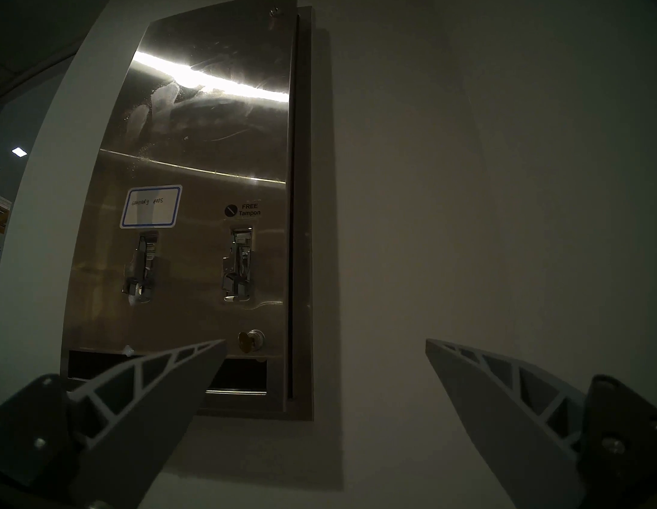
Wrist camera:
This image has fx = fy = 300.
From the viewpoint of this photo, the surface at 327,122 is 44 centimetres away.
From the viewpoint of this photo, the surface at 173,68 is 43 centimetres away.
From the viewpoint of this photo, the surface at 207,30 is 46 centimetres away.
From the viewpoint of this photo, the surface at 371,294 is 36 centimetres away.
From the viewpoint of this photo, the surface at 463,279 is 36 centimetres away.
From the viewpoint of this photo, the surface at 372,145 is 42 centimetres away.
